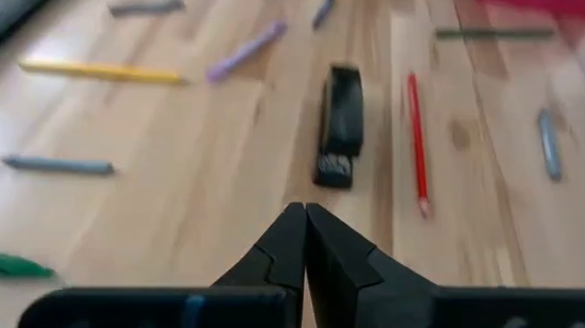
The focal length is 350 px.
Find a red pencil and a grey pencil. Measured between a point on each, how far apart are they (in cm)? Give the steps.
Red pencil: at (423, 205), depth: about 28.1 cm
Grey pencil: at (92, 167), depth: about 28.1 cm
Gap across the image: about 27.3 cm
Depth gap = 28.1 - 28.1 = 0.0 cm
Straight-line distance = sqrt(gap across the image^2 + depth gap^2) = sqrt(27.3^2 + 0.0^2) = 27.3 cm
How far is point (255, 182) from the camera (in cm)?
28.5
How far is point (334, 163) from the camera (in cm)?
27.9
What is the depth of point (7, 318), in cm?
21.3
